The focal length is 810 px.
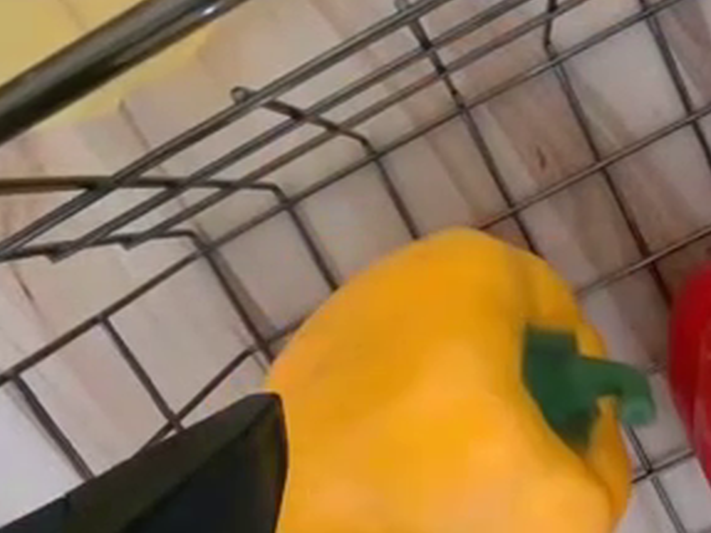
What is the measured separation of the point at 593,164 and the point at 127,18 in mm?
145

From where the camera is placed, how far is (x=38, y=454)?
0.235 m

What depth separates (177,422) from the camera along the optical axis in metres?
0.227

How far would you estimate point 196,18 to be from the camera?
8.1cm

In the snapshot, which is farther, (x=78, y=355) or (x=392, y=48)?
(x=78, y=355)

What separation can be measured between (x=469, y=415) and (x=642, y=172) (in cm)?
9.7

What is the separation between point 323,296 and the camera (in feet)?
0.706

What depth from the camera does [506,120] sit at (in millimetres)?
201

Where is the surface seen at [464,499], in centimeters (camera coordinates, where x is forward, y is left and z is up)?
(13.8, -1.9, -4.1)

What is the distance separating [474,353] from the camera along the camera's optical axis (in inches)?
5.44

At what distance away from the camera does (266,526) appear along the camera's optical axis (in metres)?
0.099

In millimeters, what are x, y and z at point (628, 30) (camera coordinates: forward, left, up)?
(192, -67, 58)

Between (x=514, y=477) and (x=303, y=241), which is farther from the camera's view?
(x=303, y=241)

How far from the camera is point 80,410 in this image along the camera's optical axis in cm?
23.0

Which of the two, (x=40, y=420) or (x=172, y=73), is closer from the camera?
(x=172, y=73)

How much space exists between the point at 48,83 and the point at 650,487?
192 millimetres

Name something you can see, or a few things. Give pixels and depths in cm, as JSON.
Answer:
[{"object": "yellow pepper", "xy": [447, 427], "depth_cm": 13.6}]
